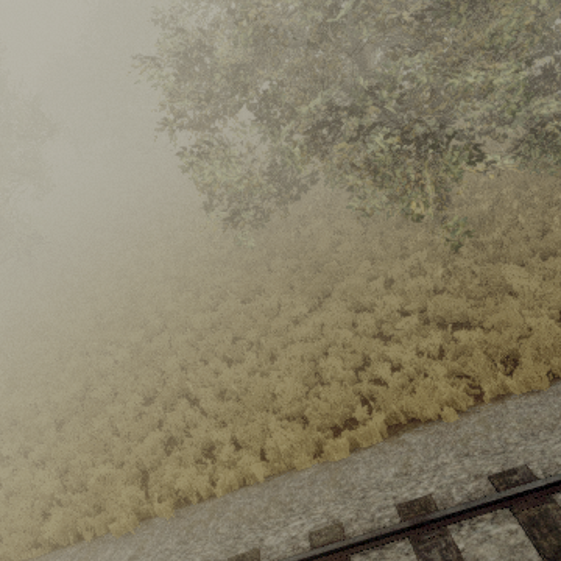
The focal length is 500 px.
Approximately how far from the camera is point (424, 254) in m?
13.9

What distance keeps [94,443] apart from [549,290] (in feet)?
36.2

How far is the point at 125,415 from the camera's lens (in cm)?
1268

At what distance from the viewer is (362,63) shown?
15.3m

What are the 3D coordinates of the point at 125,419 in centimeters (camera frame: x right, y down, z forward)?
(-430, 386, 1297)

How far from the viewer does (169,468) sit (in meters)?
10.3

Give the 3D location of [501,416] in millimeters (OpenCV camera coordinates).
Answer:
(3592, 2316, 8655)

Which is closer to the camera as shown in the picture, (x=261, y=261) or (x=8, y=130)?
(x=261, y=261)

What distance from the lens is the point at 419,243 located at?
47.3 ft

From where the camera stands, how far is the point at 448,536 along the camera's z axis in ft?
22.6

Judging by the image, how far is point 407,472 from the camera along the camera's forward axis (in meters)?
8.23

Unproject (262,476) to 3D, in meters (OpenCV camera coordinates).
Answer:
(-0.38, 3.78, 9.30)

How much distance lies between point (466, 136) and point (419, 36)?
4057 mm

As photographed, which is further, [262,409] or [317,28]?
[262,409]

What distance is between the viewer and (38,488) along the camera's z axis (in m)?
11.4

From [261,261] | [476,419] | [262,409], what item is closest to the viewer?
[476,419]

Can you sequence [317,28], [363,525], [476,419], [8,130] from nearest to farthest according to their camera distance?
[363,525], [476,419], [317,28], [8,130]

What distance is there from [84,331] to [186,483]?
10.2 meters

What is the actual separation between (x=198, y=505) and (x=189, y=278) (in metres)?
11.2

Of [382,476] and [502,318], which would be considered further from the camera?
[502,318]

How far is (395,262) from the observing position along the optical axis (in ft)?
47.9
